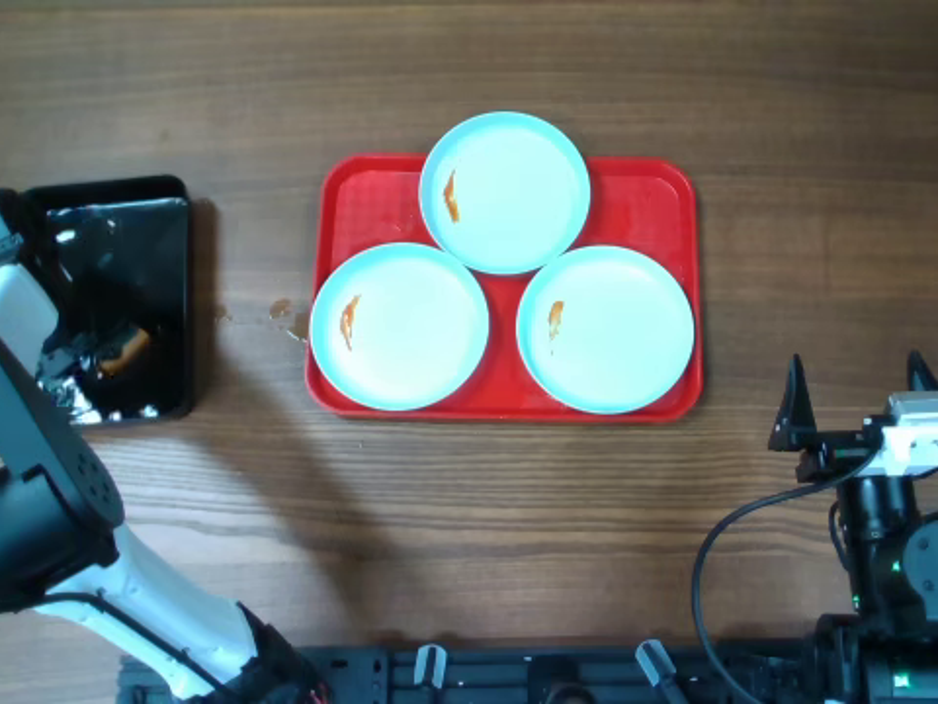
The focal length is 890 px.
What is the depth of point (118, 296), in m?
0.85
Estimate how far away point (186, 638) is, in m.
0.61
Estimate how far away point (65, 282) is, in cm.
70.9
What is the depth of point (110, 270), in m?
0.87
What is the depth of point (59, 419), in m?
0.51
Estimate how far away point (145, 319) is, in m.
0.87
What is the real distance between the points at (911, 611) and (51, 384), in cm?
77.0
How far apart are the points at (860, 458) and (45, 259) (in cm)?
64.6
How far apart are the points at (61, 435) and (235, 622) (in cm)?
24.2
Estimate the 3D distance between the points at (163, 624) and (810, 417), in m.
0.49
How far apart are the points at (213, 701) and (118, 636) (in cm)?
12.4
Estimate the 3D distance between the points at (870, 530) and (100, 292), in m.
0.71
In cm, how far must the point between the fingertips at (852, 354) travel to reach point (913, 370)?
5.1
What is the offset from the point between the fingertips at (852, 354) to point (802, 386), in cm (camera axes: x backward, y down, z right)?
2.9, 2.5, -5.2
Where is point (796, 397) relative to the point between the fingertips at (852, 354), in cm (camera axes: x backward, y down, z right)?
3.7, 3.4, -5.9
